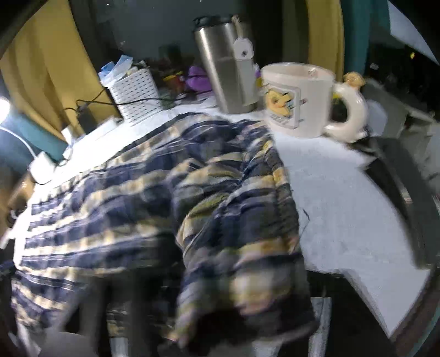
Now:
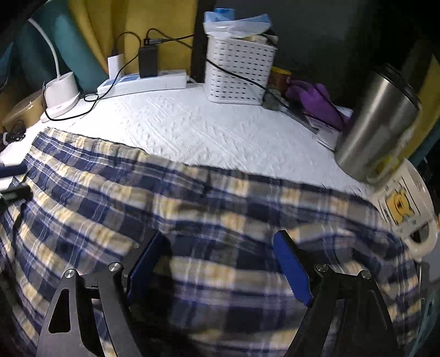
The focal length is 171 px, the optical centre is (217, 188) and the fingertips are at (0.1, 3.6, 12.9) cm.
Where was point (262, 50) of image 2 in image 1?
[139, 76]
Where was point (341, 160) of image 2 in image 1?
[224, 108]
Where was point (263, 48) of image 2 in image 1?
[138, 74]
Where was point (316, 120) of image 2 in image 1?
[204, 93]
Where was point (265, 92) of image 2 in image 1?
[159, 100]
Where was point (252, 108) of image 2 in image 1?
[155, 115]
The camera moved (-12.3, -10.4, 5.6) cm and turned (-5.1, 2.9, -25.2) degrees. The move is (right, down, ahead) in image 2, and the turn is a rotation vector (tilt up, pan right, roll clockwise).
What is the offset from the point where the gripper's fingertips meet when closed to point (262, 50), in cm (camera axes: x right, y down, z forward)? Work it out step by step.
Same point in image 1: (139, 76)
Lens distortion: too large to triangulate
Depth ≈ 18.3 cm
Right of the camera ≈ 6.6 cm
Down from the camera ≈ -20.4 cm
From the fingertips = (right, down, depth) − fingertips = (6.6, -20.4, 18.3) − (0.1, 3.6, 12.9) = (6.5, -24.0, 5.4) cm
Between the fingers? no
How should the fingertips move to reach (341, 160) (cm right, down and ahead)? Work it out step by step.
Same point in image 1: (224, 108)
Lens distortion: too large to triangulate
Depth ≈ 19.5 cm
Right of the camera ≈ 17.9 cm
Down from the camera ≈ -4.1 cm
From the fingertips = (right, down, depth) − fingertips = (17.9, -4.1, 19.5) − (0.1, 3.6, 12.9) = (17.8, -7.7, 6.6) cm
Between the fingers? no
